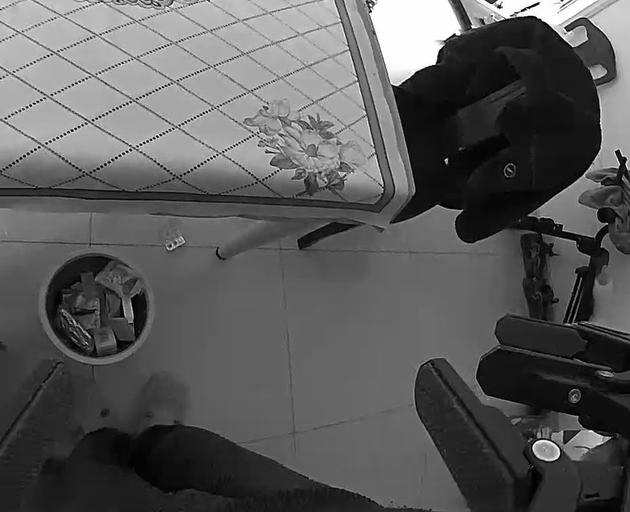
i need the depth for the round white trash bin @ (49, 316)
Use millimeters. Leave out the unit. 713
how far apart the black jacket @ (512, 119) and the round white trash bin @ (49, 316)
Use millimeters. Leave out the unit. 1225
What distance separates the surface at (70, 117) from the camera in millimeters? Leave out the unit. 386
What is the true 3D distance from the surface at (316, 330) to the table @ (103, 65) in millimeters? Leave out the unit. 1069
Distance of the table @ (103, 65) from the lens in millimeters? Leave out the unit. 418
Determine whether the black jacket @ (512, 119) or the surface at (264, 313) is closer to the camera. black jacket @ (512, 119)
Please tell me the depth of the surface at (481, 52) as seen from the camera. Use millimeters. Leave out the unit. 1021
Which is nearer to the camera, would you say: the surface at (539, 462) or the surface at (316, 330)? surface at (539, 462)
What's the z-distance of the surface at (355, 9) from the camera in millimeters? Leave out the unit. 696
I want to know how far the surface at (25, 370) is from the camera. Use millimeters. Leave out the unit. 852
